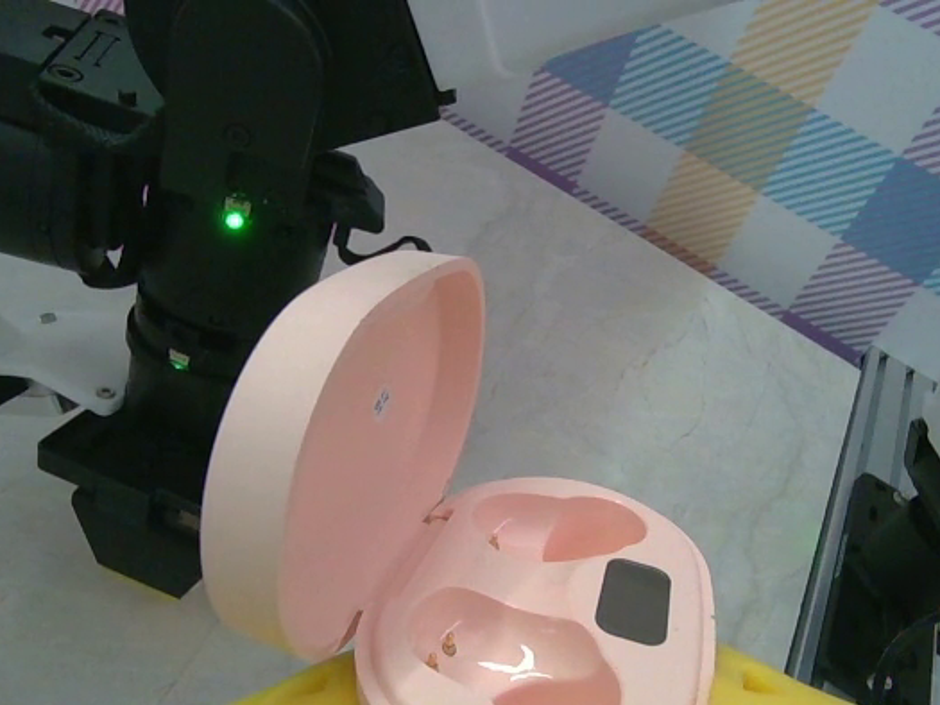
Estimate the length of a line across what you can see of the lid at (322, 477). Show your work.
Physical size ≈ 4.6 cm
Endpoints: (252, 634), (424, 252)
Apparent size = sqrt((424 - 252)^2 + (634 - 252)^2) = 419 px
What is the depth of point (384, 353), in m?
0.080
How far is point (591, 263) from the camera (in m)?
0.639
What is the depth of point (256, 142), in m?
0.183
